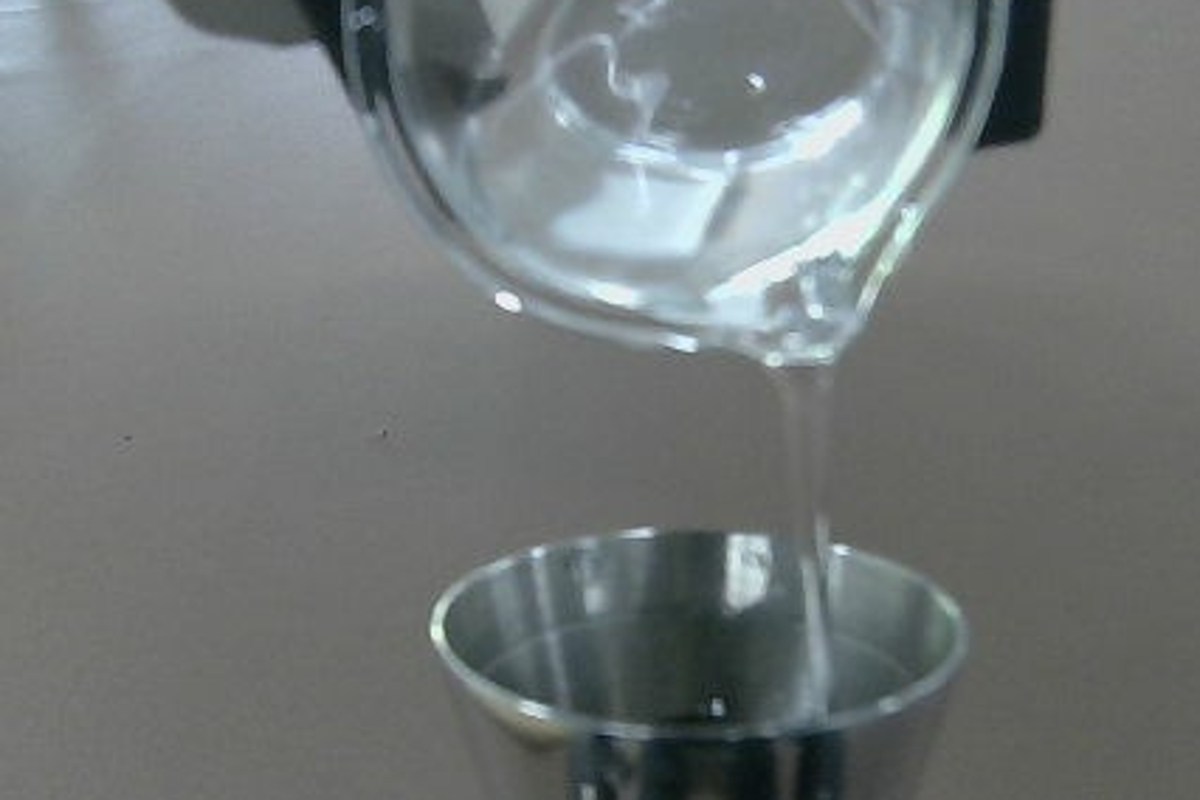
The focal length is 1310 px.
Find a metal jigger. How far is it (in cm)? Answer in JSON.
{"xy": [700, 787], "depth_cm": 10.9}
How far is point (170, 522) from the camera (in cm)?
42.7
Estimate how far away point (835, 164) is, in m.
0.123
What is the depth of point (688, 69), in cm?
12.5
